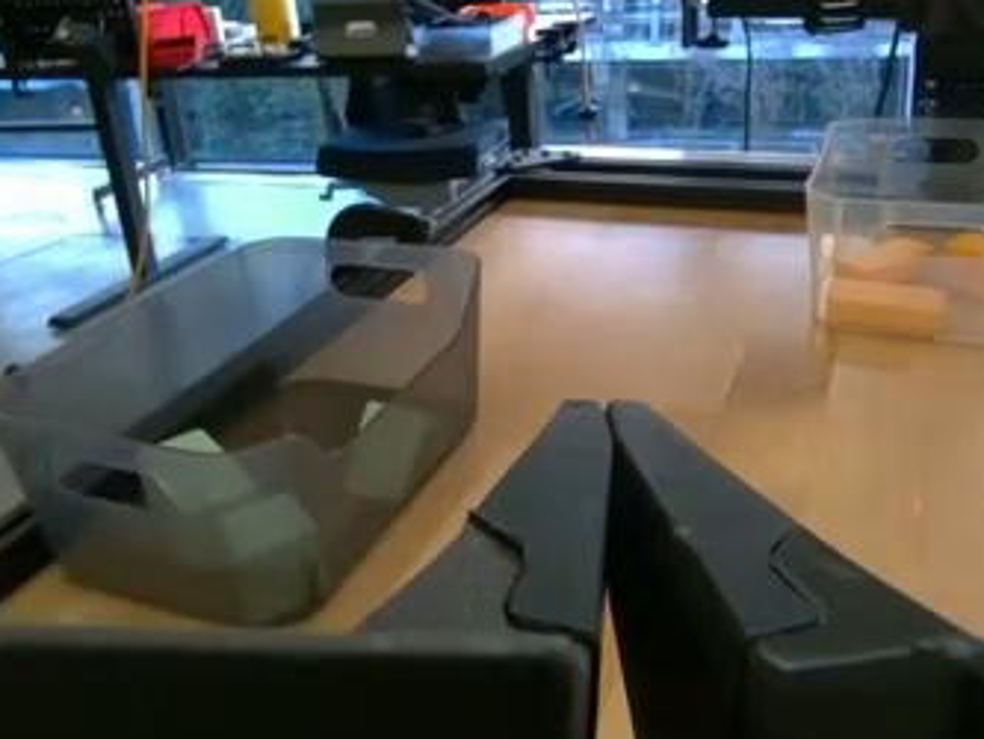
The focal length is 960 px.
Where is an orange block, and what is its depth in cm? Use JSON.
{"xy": [873, 302], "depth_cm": 54.6}
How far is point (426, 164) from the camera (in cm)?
249.8
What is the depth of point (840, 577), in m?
0.07
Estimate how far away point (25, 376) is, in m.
0.38
